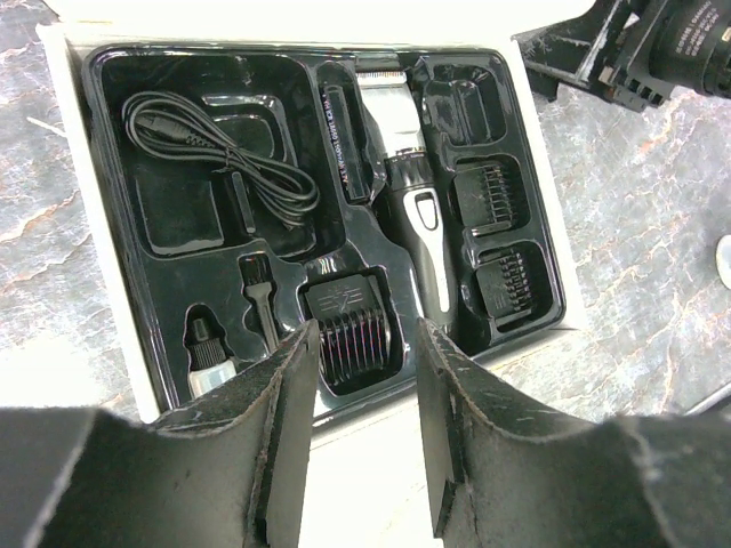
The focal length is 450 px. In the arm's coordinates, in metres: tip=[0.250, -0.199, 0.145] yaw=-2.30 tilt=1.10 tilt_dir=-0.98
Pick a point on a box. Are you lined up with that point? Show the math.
Box: at (89, 25)
Spot straight below the gripper: (269, 339)
Offset right in the image: about -0.098 m
Offset up in the image: about 0.129 m
Image right, in the arm's axes = (cos(yaw), sin(yaw)) = (cos(-2.30), sin(-2.30)) = (-0.666, -0.746)
Image up, in the arm's axes = (-sin(yaw), cos(yaw)) = (0.746, -0.666)
Move = offset right * image right + offset up * image up = -0.098 * (-0.666, -0.746) + 0.129 * (0.746, -0.666) = (0.162, -0.013) m
New position = tip + move = (0.250, -0.199) + (0.162, -0.013) = (0.412, -0.212) m
Length of the move = sqrt(0.162^2 + (-0.013)^2) = 0.163 m
Lined up (within 0.02 m)? 0.163 >= 0.02, so no
